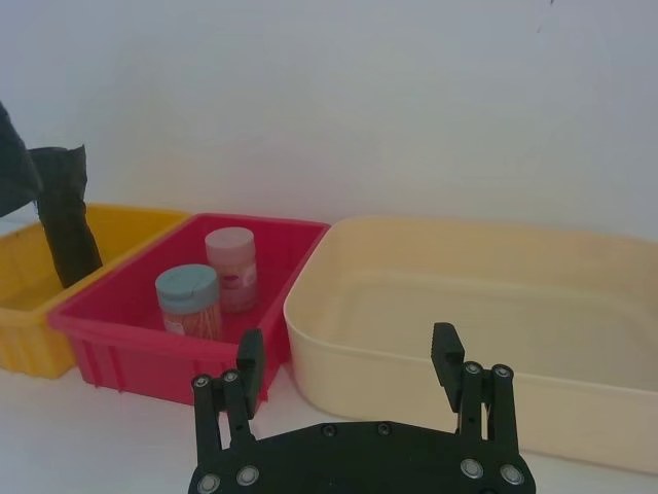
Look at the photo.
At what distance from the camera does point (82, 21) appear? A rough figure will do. About 20 in from the camera.
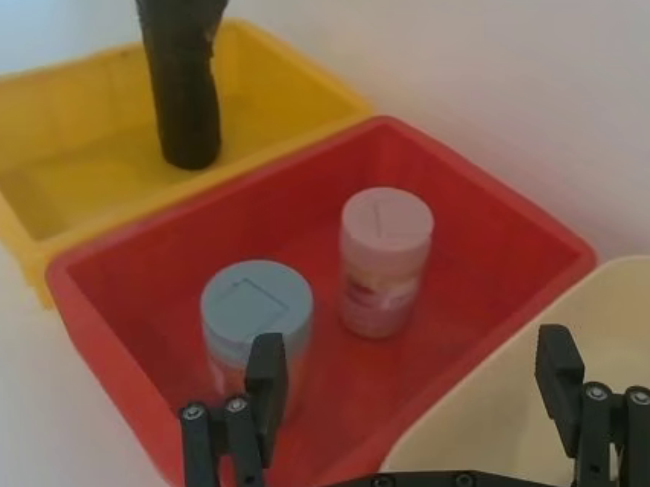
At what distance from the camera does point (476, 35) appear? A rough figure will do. About 16 in from the camera.
